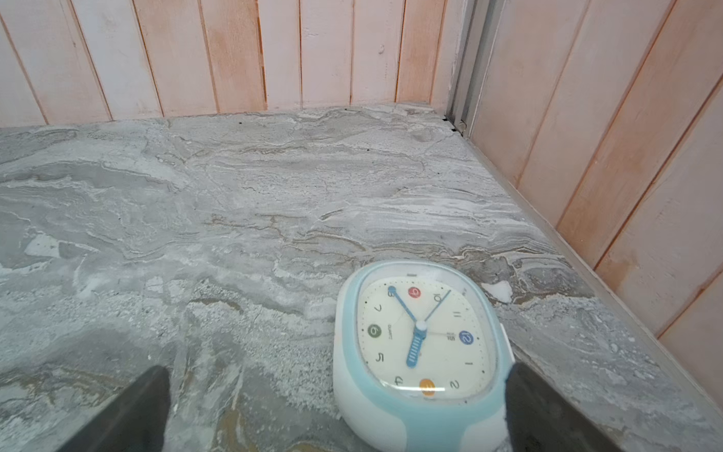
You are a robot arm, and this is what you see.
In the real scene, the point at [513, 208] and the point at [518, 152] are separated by 13 centimetres, point to point.
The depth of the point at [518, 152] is 43 centimetres.
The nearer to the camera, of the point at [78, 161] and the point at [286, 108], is the point at [78, 161].
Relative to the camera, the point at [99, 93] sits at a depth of 40 centimetres.
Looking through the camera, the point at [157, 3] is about 36 centimetres away.
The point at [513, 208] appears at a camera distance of 33 centimetres.
